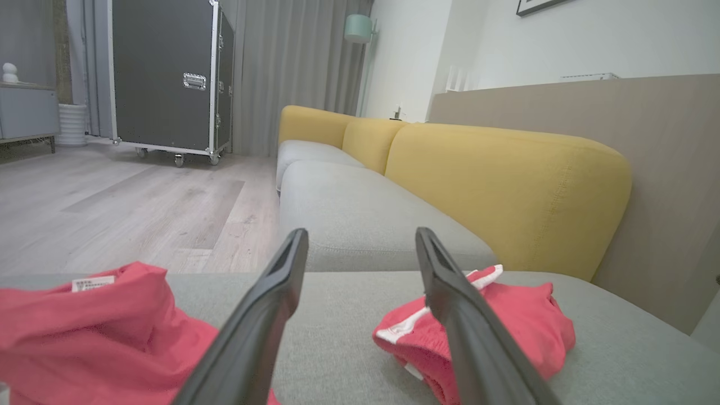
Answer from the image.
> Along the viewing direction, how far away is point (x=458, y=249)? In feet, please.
2.4
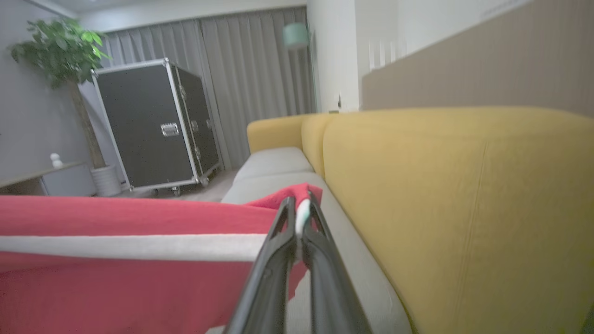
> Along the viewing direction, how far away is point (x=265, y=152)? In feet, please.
7.6
